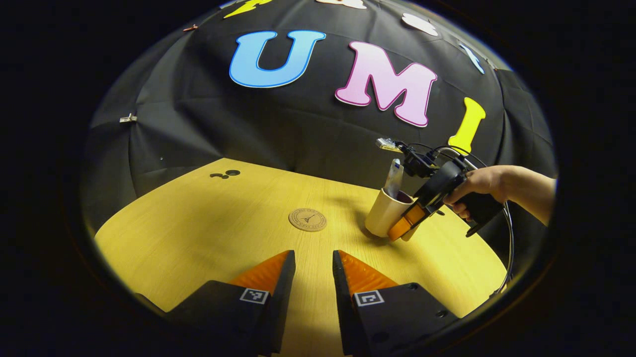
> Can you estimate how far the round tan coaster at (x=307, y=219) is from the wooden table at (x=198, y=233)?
9.5 inches or so.
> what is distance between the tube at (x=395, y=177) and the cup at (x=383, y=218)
Roughly 3.9 inches.
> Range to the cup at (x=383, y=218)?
It's roughly 12.0 inches from the lens.
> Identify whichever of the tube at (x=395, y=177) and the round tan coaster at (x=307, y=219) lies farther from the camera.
The round tan coaster is further.
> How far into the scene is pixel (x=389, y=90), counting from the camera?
Roughly 16.0 inches.
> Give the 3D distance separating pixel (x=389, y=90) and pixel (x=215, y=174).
Roughly 26.1 inches.
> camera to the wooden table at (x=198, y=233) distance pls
It's about 8.7 inches away.
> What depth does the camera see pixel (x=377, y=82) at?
I'd estimate 15.6 inches.
